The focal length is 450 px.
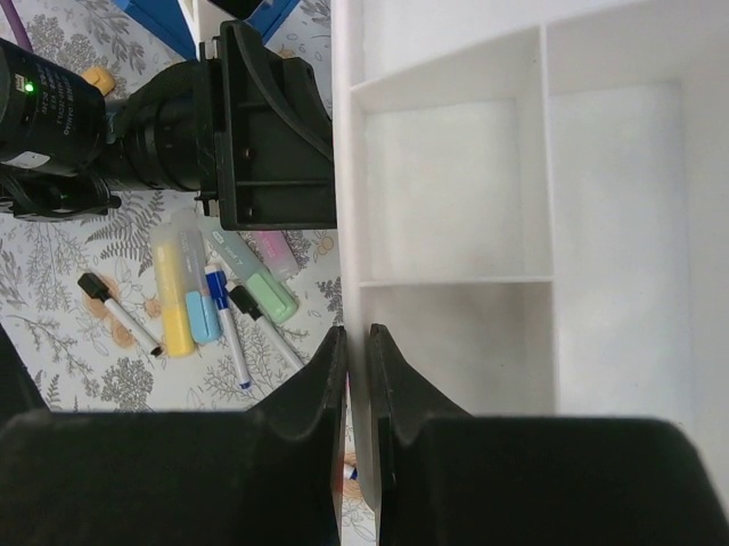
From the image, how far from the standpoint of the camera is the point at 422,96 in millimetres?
155

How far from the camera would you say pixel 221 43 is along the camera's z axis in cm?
21.2

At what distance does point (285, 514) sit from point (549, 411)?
0.436 ft

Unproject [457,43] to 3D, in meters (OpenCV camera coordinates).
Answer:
(0.033, -0.085, 0.161)

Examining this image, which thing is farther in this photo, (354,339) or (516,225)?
(516,225)

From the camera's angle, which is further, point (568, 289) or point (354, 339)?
point (568, 289)

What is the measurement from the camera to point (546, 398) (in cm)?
15.8

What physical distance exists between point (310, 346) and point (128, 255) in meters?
0.196

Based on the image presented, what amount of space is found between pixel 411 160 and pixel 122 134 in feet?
0.593

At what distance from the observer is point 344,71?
0.149 m

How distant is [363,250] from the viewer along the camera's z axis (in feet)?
0.505

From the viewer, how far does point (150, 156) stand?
0.250m

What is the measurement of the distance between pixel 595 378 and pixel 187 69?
240mm

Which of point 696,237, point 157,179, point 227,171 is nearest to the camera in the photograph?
point 696,237

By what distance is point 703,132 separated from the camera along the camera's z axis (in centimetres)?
15.2

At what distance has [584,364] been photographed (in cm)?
16.6

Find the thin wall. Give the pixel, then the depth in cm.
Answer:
(355, 228), 14.8 cm

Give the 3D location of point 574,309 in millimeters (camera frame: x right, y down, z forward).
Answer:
(78, 12, 165)
